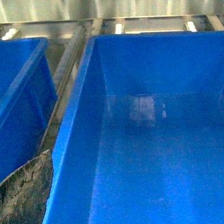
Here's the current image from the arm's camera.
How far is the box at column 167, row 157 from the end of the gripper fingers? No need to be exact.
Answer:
~0.42 m.
